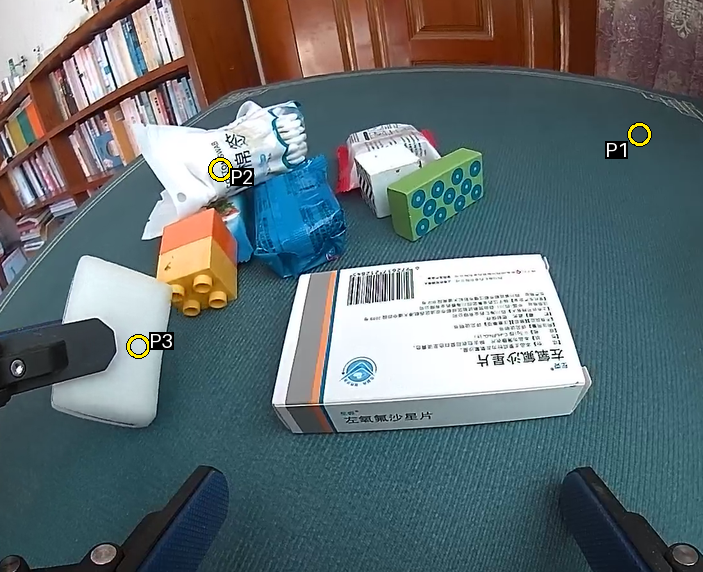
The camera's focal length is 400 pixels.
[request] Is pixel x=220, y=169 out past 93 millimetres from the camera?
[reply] yep
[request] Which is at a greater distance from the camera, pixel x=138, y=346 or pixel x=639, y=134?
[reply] pixel x=639, y=134
